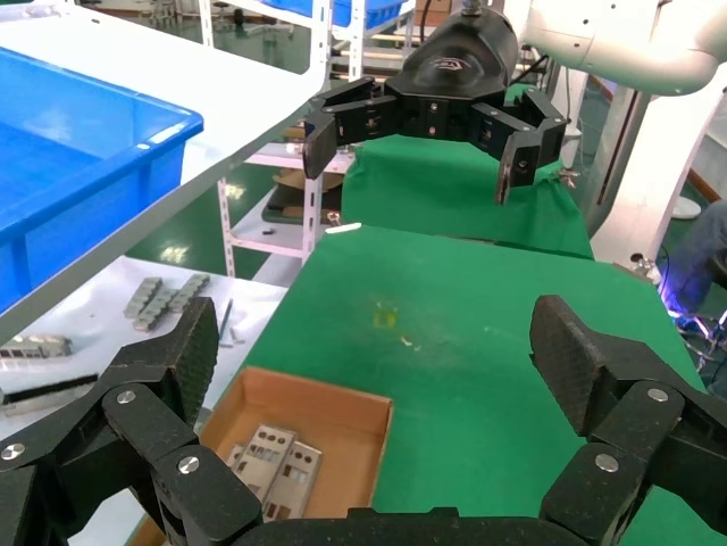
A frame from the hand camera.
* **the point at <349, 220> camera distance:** 1.5 m
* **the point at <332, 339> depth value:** 0.7 m
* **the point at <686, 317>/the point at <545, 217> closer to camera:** The point at <545, 217>
